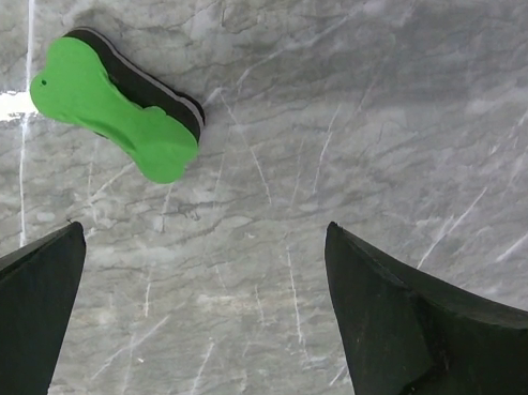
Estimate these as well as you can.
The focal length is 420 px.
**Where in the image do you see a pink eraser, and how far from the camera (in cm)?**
I can't tell, because I don't see any pink eraser.

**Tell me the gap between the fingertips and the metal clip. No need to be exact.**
The camera can't see the metal clip from here.

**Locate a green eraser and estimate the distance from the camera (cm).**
118,106, 17 centimeters

